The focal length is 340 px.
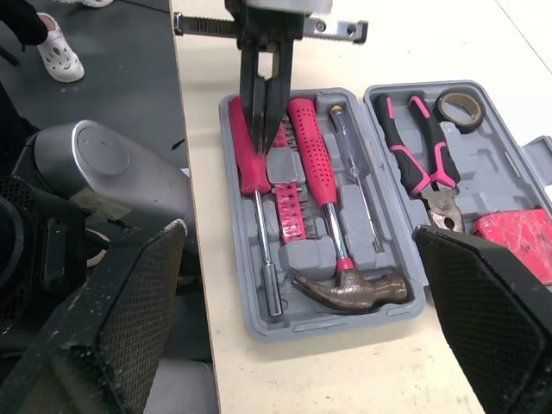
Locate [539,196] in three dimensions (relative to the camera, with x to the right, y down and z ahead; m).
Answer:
(0.209, -0.010, 0.264)

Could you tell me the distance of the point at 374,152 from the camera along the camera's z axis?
0.267m

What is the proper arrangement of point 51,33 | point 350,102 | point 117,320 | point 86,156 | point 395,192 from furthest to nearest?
point 51,33, point 86,156, point 350,102, point 395,192, point 117,320

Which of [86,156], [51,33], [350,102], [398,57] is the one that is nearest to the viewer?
[350,102]

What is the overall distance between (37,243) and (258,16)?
0.222m

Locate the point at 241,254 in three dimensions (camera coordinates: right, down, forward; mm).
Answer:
(-23, 30, 223)

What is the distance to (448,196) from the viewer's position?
25.8 centimetres

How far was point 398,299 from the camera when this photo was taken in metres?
0.221

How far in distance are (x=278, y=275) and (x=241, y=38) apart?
0.512 ft

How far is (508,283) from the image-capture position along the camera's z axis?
6.4 centimetres

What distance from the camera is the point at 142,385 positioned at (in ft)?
0.229

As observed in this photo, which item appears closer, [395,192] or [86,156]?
[395,192]

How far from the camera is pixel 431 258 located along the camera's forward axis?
94 millimetres

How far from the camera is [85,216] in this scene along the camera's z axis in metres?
0.347

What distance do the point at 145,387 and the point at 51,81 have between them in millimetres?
1453

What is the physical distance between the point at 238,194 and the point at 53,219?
0.502 feet

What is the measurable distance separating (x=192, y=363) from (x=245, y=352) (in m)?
0.160

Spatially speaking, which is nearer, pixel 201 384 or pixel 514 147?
pixel 514 147

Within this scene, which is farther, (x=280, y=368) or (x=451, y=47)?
(x=451, y=47)

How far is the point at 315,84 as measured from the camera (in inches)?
12.91

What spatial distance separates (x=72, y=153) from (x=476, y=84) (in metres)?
0.380

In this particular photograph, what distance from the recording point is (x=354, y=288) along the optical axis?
21.9cm

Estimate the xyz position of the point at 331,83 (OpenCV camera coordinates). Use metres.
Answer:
(0.054, -0.124, 0.330)
